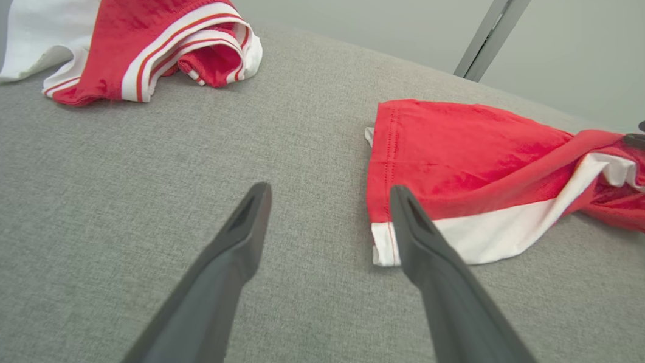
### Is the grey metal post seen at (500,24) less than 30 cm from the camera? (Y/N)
N

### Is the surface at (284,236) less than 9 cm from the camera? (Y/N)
N

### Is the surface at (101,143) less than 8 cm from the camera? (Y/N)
N

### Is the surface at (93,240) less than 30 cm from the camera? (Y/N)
Y

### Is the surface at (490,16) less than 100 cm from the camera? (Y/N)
Y

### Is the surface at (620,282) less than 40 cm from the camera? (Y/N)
Y

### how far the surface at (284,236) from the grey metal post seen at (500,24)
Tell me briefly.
Roughly 79.4 cm.

